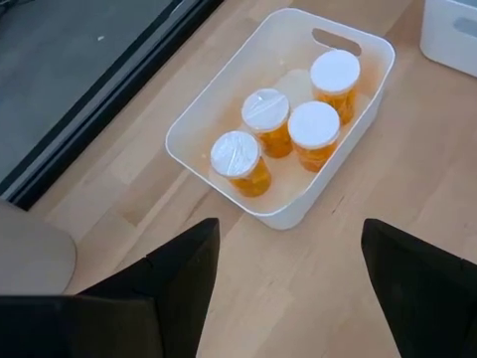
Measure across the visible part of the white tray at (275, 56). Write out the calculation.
Real span ~ 21.1 cm
Opposite edges: (222, 193), (343, 25)
Apparent span = sqrt((343 - 222)**2 + (193 - 25)**2) = 207 px
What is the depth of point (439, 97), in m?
0.345
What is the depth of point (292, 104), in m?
0.382
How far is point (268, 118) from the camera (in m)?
0.300
